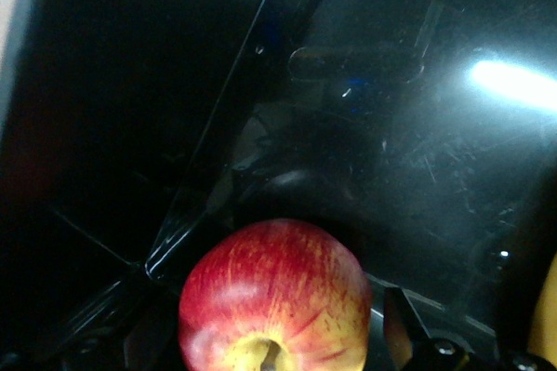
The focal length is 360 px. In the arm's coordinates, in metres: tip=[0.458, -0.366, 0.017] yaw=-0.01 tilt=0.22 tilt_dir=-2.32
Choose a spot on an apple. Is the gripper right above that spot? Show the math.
Apple: at (275, 301)
Spot straight below the gripper: (286, 280)
Error right in the image ≈ 0.011 m (as if seen from straight overhead; perspective puts the point's pixel left of the landing spot)
Error up in the image ≈ 0.034 m (as if seen from straight overhead; perspective puts the point's pixel below the landing spot)
Image right, in the arm's axes = (cos(yaw), sin(yaw)) = (cos(-0.01), sin(-0.01)) = (1.000, -0.010)
Image up, in the arm's axes = (-sin(yaw), cos(yaw)) = (0.010, 1.000)
Move = error right × image right + error up × image up = 0.011 × (1.000, -0.010) + 0.034 × (0.010, 1.000) = (0.011, 0.034) m
Goal = tip + move = (0.458, -0.366) + (0.011, 0.034) = (0.469, -0.332) m
Length of the move = √(0.011² + 0.034²) = 0.036 m
Lined up (within 0.02 m)? 0.036 ≥ 0.02, so no
